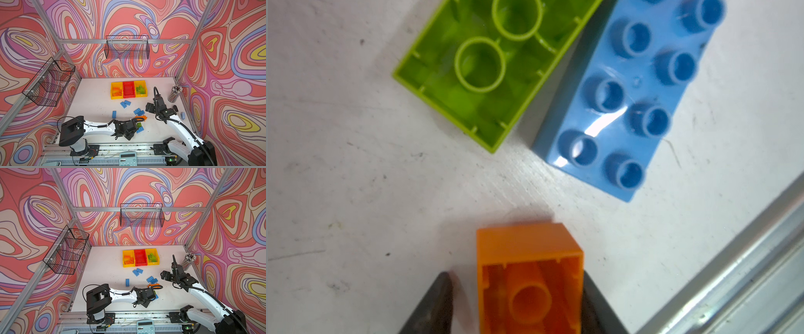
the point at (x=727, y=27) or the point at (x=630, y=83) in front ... point at (x=630, y=83)
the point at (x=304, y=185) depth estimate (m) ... 0.08
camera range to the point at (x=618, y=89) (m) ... 0.07
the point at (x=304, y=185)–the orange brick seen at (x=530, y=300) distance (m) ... 0.08
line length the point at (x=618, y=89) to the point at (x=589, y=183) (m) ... 0.03
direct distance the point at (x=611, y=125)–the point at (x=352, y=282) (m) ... 0.10
